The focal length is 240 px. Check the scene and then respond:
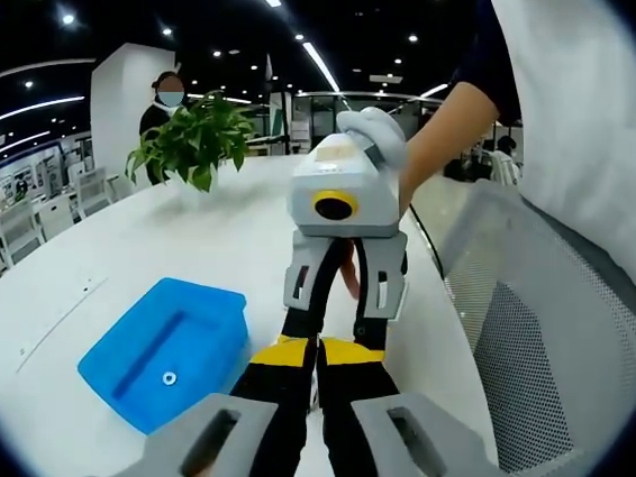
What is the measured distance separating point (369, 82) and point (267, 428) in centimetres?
616.8

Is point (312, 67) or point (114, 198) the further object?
point (312, 67)

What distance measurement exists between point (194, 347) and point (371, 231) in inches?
8.54

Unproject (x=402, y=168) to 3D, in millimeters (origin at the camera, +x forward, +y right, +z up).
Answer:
(146, 56, 46)

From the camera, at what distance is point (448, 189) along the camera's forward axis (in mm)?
4061

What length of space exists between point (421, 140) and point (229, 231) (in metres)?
0.413

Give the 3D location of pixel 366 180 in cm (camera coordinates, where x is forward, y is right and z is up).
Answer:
(12.8, 2.7, 3.2)

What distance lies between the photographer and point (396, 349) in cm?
21.9

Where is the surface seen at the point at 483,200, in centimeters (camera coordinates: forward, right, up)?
(31.0, 26.6, 5.9)

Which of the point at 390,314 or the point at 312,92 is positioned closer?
the point at 390,314

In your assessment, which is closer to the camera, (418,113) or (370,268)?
(370,268)

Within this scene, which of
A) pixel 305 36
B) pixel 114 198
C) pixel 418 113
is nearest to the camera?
pixel 114 198

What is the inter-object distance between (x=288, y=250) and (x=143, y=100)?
11.220 ft

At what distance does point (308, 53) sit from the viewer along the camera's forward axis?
349.2 centimetres

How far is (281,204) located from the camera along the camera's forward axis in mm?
642

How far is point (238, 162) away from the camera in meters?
0.652

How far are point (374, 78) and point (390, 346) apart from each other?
593.6 centimetres

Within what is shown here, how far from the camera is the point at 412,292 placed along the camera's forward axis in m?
0.303

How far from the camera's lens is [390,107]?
16.272 feet

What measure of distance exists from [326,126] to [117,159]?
14.960 feet

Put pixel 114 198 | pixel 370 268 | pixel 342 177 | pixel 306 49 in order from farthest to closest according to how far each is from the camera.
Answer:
pixel 306 49 > pixel 114 198 > pixel 370 268 > pixel 342 177

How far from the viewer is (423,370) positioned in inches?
7.46

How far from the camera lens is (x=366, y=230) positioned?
162 millimetres
